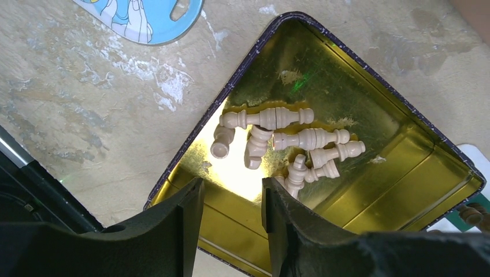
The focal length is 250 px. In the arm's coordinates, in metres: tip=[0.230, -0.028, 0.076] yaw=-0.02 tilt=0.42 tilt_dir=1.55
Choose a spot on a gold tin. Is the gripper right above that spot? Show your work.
Gold tin: pixel (412, 177)
Where the gripper would land: (238, 141)
Error right in the image ≈ 0.146 m
Error up in the image ≈ -0.027 m
Image right, in the arm's axes = (cos(yaw), sin(yaw)) = (cos(-0.02), sin(-0.02)) = (1.000, -0.020)
Image up, in the arm's axes = (-sin(yaw), cos(yaw)) = (0.020, 1.000)
Move = error right · image right + error up · image up = 0.146 · (1.000, -0.020) + (-0.027) · (0.020, 1.000) = (0.145, -0.030) m
New position = tip + move = (0.230, -0.028) + (0.145, -0.030) = (0.375, -0.058) m
Length of the move = √(0.145² + (-0.030)²) = 0.148 m
Lined up (within 0.02 m)? 0.148 ≥ 0.02, so no
